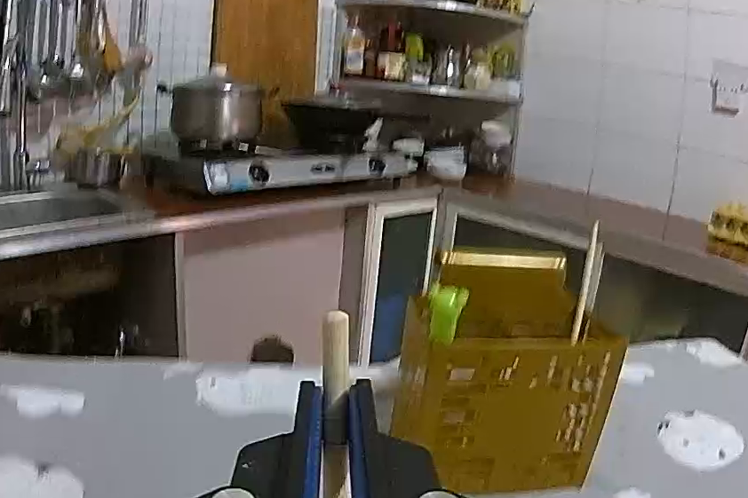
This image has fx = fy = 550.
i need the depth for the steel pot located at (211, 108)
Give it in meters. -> Its depth is about 1.314 meters.
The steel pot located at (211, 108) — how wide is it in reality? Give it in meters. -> My estimate is 0.235 meters.
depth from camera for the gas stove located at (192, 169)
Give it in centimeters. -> Approximately 124.2 centimeters.
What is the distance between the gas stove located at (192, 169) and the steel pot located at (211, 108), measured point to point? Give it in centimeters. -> Roughly 18.3 centimeters in a straight line.
